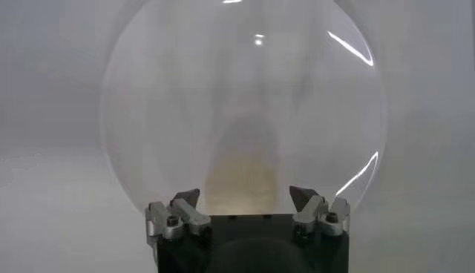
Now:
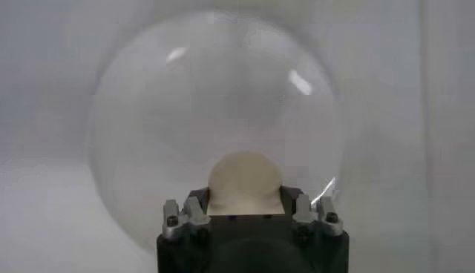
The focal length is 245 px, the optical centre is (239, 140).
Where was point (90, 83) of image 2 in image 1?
[103, 51]
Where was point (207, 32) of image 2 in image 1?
out of view
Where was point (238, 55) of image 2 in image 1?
[267, 18]
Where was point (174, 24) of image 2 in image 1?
out of view
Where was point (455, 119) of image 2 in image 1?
out of view
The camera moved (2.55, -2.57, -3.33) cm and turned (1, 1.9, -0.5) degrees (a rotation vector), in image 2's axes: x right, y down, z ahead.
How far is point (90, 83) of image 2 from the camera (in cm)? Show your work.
Same point in image 1: (103, 51)
Lens distortion: small
Corrected for the turn = (103, 51) rotated by (-1, -1.9, 0.5) degrees = (94, 53)
Shift in y = 53 - 83 = -30 px
Pixels from centre = 53 - 140 = -87 px
Depth = (focal length * move down - pixels from centre * move ahead) / shift = (245 * (-2.57) - (-87) * (-3.33)) / (-30) = (-629.65 - 289.71) / (-30) = -919.36 / (-30) = 30.6 cm
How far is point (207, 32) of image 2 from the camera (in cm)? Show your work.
Same point in image 1: out of view, so can't triangulate
Depth by eye ≈ 30.6 cm
